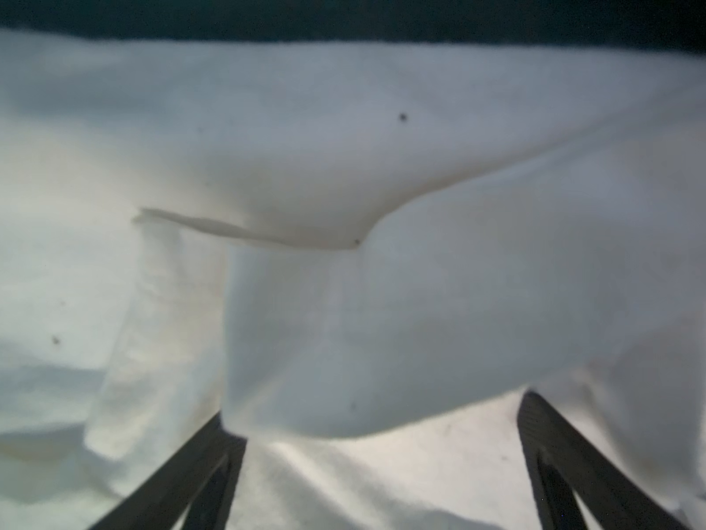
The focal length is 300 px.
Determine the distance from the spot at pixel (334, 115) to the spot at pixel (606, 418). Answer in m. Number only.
0.122
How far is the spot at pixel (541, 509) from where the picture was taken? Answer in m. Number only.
0.083
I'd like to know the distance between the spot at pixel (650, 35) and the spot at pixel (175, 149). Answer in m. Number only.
0.115
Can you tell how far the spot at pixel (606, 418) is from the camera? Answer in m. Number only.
0.094
